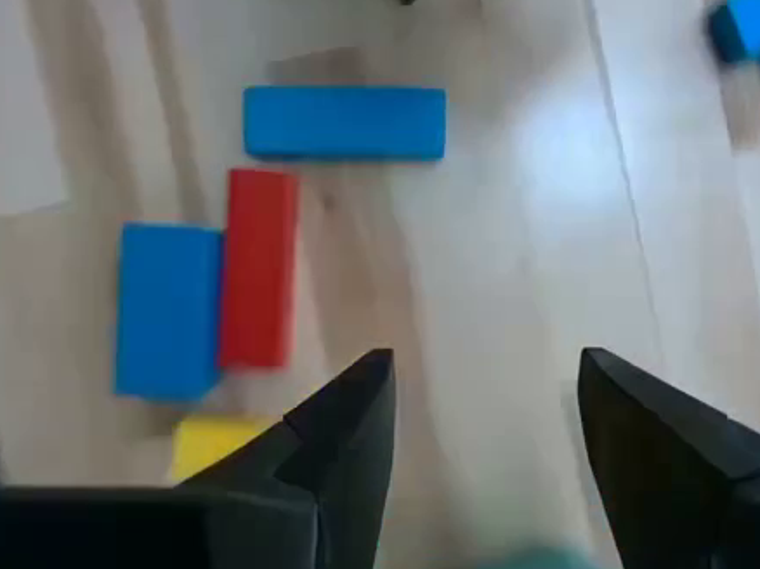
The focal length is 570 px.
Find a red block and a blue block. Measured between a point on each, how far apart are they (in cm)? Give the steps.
Red block: pixel (257, 276), depth ≈ 20.7 cm
Blue block: pixel (307, 122), depth ≈ 20.5 cm
Difference across the image ≈ 5.9 cm
Depth difference = 20.7 − 20.5 = 0.2 cm
Total distance = √(difference across the image² + depth difference²) = √(5.9² + 0.2²) = 5.9 cm
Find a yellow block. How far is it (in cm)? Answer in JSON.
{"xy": [210, 438], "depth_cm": 21.0}
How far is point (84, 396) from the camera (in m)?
0.222
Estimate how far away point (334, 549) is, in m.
0.068
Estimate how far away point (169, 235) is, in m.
0.192
